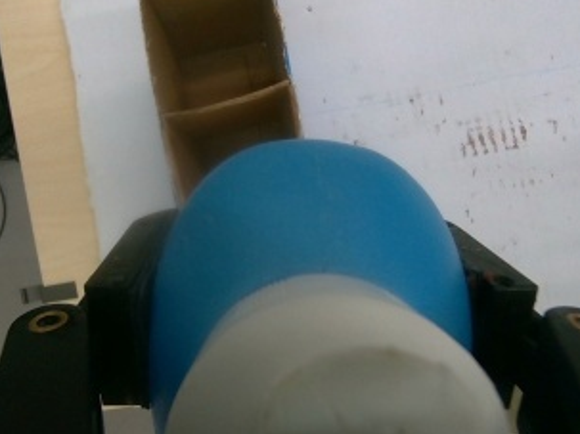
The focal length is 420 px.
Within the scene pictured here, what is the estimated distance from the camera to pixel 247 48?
451 millimetres

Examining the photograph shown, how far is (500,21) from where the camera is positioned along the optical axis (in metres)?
0.474

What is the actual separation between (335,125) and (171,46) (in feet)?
0.636

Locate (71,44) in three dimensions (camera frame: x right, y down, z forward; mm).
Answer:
(-250, -198, 451)

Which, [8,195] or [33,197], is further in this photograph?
[8,195]

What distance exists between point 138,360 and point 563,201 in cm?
52.8

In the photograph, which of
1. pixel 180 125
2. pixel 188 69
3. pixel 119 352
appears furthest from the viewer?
pixel 188 69

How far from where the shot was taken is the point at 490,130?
0.479 metres

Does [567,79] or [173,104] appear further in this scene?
[567,79]

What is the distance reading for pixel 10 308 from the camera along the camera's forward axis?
1107 mm

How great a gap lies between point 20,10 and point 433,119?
1.615 ft

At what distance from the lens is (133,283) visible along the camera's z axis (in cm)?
7.4

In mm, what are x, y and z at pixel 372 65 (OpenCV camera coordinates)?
(90, -168, 471)

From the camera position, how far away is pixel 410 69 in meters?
0.473

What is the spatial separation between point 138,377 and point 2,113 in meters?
1.261

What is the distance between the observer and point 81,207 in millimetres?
467

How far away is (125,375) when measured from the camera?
0.246 feet

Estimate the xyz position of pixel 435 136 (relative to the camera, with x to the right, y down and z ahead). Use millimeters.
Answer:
(159, -89, 476)

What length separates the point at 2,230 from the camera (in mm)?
1092

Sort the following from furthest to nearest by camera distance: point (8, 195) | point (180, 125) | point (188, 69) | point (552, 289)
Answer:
point (8, 195), point (552, 289), point (188, 69), point (180, 125)

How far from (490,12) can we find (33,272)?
119.4cm

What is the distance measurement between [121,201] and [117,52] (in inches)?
6.70

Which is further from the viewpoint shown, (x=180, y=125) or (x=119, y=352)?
(x=180, y=125)
